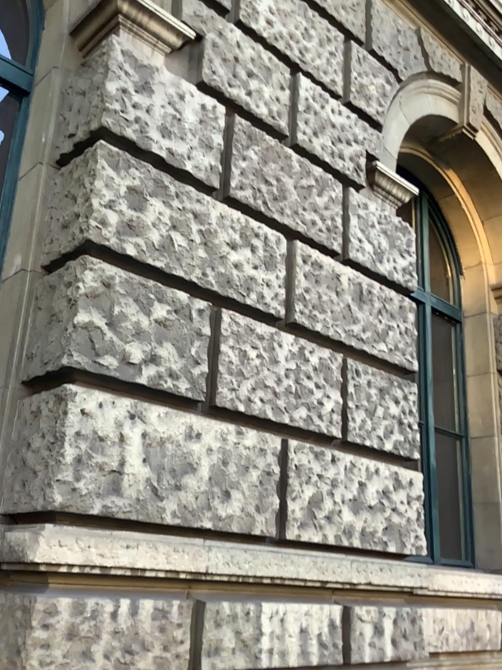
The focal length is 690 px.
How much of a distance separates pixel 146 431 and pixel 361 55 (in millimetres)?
2977

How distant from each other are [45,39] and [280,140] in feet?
4.07

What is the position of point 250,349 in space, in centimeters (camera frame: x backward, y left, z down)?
(-313, 0, 7)

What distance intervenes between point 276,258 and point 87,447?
143cm

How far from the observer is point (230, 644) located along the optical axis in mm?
2688

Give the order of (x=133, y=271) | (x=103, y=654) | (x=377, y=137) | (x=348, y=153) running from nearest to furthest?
(x=103, y=654), (x=133, y=271), (x=348, y=153), (x=377, y=137)

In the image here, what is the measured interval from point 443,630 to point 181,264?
8.89 feet

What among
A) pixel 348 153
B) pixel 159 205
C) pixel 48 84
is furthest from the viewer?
pixel 348 153

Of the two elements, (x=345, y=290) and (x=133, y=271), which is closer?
(x=133, y=271)

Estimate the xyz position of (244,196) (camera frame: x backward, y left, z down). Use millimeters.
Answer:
(-3336, 34, -664)

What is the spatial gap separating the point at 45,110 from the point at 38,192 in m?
0.42

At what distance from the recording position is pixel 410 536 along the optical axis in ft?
12.0

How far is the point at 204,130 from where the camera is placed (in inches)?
128

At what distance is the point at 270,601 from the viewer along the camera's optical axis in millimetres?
2889

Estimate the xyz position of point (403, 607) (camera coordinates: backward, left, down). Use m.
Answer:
(-3.56, -0.79, 1.41)

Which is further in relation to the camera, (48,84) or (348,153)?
(348,153)

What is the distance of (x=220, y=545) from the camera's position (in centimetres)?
274

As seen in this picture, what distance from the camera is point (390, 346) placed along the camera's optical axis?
391cm

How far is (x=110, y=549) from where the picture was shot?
2406 mm

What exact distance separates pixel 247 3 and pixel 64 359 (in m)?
2.26

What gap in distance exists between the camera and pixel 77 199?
2.77m

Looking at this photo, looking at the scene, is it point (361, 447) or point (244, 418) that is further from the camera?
point (361, 447)

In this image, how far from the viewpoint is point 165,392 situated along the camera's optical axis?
2722mm
